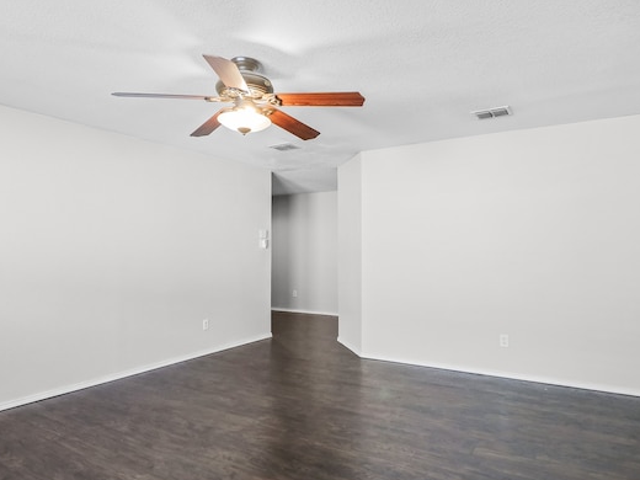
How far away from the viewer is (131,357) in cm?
414

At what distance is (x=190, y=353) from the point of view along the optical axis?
4730 millimetres

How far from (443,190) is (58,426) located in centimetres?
403

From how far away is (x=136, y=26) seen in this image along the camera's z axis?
2.13m

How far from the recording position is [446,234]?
4.35 m

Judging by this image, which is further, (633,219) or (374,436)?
(633,219)

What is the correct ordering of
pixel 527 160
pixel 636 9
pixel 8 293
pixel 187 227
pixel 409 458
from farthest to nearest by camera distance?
pixel 187 227, pixel 527 160, pixel 8 293, pixel 409 458, pixel 636 9

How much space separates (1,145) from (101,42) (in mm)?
1706

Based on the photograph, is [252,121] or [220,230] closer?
[252,121]

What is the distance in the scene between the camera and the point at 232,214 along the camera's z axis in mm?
5344

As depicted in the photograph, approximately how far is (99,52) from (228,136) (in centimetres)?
184

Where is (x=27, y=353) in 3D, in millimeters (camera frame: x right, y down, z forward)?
(-2449, 956, 3376)

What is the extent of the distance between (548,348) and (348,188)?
112 inches

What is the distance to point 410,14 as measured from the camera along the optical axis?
2031 millimetres

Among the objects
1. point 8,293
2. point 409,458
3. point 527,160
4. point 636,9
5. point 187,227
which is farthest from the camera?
point 187,227

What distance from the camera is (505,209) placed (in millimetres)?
4061

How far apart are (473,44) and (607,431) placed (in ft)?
8.97

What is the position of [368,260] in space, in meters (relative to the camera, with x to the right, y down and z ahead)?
(0.58, 0.24, 4.79)

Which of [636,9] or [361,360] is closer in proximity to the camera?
[636,9]

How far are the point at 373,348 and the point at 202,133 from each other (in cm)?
308

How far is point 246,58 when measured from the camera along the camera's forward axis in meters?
2.43

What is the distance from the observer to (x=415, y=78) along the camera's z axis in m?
2.77

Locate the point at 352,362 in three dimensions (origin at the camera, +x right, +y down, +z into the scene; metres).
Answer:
(0.37, 1.39, 4.56)
